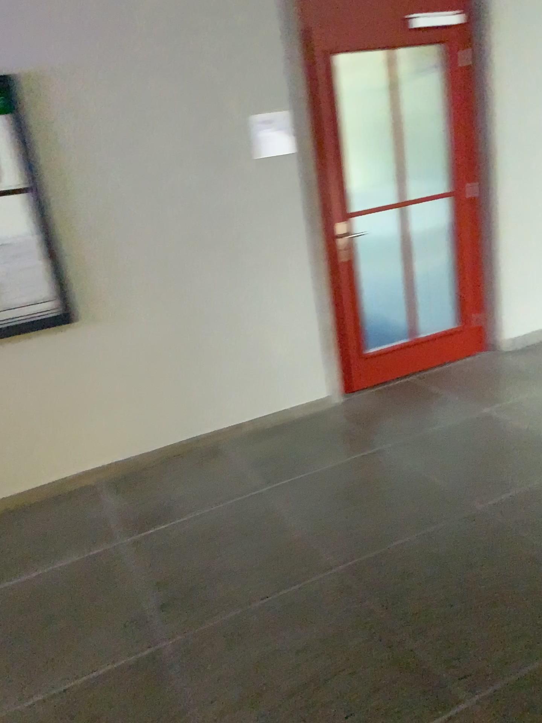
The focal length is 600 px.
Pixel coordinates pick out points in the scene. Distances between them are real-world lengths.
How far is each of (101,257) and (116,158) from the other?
1.58ft

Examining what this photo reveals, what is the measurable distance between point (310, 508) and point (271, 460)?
1.74 ft

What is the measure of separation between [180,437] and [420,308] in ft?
6.43

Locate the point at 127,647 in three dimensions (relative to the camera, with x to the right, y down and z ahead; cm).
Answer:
(-48, 98, 200)

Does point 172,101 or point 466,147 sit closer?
point 172,101

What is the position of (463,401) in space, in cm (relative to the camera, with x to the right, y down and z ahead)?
(112, 27, 347)

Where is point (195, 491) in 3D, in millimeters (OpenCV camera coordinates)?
(-367, 675, 2934)

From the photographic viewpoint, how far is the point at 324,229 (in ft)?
11.2

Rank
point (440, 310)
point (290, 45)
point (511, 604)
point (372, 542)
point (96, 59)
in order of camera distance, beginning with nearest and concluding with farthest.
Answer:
point (511, 604)
point (372, 542)
point (96, 59)
point (290, 45)
point (440, 310)

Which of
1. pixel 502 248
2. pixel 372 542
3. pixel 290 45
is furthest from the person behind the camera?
pixel 502 248

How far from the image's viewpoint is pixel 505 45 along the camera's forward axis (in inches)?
143

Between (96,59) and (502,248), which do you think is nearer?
(96,59)

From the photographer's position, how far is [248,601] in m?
2.13

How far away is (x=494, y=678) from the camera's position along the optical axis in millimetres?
1686

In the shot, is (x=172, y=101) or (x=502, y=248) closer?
(x=172, y=101)

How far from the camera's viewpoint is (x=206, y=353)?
3.33 metres

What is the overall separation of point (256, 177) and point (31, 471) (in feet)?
6.36

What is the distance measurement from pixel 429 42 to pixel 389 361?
1.92m

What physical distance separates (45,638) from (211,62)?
2662mm

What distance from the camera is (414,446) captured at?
9.97 ft

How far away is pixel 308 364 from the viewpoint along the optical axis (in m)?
3.62

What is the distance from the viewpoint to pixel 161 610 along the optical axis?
2.15 meters

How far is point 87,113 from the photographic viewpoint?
111 inches
